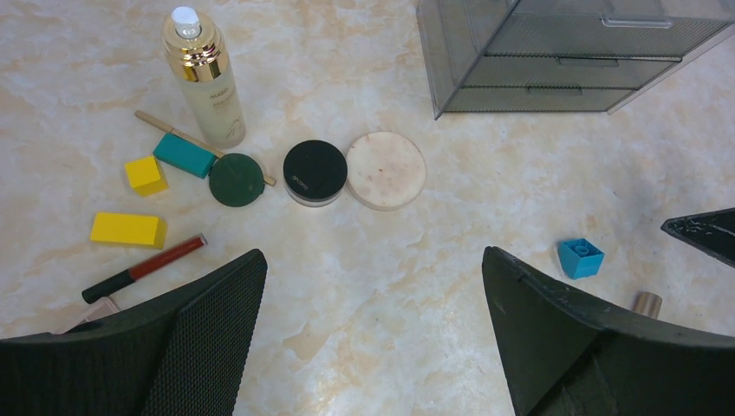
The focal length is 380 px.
the black compact width, estimated:
60 mm
estimated width of the beige disc:
83 mm
the longer yellow block at (118, 229) width (real):
26 mm
lens-to-blue cube at (580, 256) distance:
397 mm
farthest of the longer yellow block at (118, 229) and the beige disc:
The beige disc
